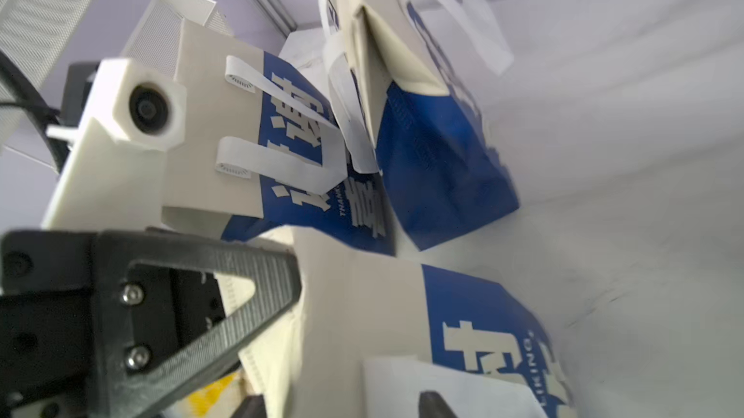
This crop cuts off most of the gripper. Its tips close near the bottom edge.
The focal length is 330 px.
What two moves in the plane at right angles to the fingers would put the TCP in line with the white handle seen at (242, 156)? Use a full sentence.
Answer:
To point right at the white handle seen at (242, 156), I need to shift 0.081 m left and 0.016 m up.
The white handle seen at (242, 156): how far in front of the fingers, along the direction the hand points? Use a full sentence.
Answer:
Depth-wise, along the approach, the white handle seen at (242, 156) lies in front of the fingers by 0.201 m.
